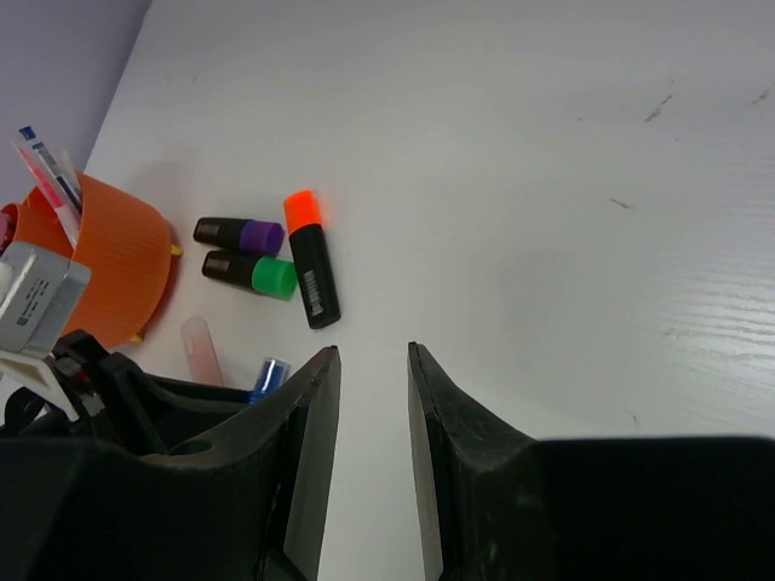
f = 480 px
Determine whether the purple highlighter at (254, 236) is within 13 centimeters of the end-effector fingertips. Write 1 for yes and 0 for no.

0

